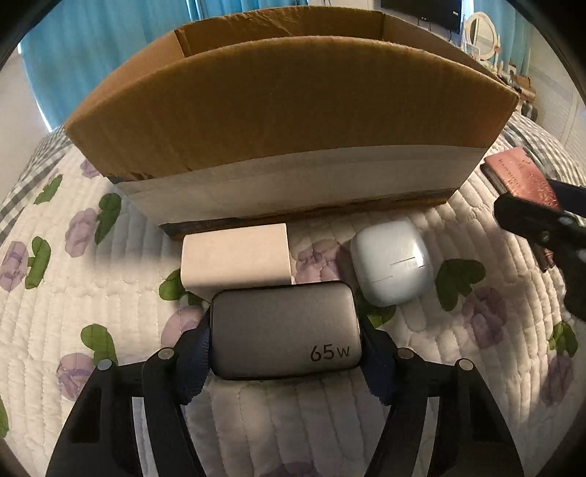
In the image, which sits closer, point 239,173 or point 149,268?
point 239,173

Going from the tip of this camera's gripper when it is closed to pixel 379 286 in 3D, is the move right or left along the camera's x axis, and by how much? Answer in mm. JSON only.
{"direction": "right", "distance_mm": 50}

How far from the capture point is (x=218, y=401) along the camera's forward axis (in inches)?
3.75

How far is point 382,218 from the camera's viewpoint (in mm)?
142

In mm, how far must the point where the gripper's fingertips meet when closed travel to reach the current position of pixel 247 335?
46

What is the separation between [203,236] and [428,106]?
0.369 ft

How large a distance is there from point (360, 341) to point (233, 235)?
72mm

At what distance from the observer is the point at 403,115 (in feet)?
0.218

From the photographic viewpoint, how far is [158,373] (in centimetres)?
6.1

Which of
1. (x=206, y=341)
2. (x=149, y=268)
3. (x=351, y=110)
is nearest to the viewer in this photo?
(x=351, y=110)

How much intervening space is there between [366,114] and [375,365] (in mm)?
94

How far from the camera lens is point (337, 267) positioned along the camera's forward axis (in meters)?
0.132

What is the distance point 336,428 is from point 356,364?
0.044 meters

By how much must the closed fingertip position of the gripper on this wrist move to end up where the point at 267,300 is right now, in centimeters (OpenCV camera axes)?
(-0.7, -1.4, -3.7)

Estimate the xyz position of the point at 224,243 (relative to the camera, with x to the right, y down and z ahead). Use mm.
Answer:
(-26, -4, 98)

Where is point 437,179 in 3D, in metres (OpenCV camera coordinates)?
(0.090, -0.042, 0.106)

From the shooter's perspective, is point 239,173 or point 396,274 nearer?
point 239,173

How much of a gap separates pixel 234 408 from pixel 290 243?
103mm

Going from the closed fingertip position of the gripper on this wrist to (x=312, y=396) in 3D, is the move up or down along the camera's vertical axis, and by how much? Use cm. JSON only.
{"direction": "down", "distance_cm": 4.0}

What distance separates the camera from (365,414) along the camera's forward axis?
9.0 centimetres

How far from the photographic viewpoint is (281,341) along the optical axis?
8.6 centimetres

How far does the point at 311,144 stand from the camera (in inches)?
3.10

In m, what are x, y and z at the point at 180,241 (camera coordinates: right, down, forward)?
(-0.070, -0.006, 0.141)

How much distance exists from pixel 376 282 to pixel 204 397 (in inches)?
4.32

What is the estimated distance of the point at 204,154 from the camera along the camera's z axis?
0.076 meters

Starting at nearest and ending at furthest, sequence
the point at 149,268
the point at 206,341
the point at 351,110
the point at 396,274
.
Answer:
the point at 351,110 < the point at 206,341 < the point at 396,274 < the point at 149,268
